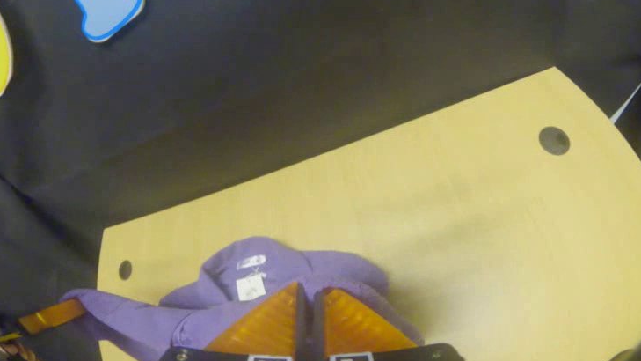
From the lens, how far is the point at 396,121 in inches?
18.55

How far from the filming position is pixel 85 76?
0.892ft

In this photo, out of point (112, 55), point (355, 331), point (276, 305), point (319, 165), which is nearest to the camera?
point (355, 331)

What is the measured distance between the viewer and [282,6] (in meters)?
0.254

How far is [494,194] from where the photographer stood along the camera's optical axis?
1.154 ft

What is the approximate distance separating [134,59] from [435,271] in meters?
0.499

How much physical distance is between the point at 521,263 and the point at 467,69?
34.1 centimetres

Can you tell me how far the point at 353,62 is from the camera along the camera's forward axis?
0.343 m

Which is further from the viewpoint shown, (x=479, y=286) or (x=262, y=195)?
(x=262, y=195)

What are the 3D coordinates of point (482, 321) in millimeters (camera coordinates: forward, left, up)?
(267, -200, -203)

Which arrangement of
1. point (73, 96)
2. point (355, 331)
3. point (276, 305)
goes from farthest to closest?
point (73, 96) > point (276, 305) > point (355, 331)

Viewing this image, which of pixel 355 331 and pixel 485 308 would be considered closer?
pixel 355 331

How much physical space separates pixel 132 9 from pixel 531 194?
582 mm

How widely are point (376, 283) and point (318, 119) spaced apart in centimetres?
28.6

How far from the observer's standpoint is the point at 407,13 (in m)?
0.284

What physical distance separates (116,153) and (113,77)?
199 mm

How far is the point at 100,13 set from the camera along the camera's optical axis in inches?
7.77

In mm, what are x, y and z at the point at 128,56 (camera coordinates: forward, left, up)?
(267, 245, 173)

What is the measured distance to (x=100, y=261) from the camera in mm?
580

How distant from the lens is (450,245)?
0.343 m

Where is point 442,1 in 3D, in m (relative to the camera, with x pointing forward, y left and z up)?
(0.269, -0.163, 0.254)

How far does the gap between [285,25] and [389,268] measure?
1.213 ft

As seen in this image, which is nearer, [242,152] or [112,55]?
[112,55]
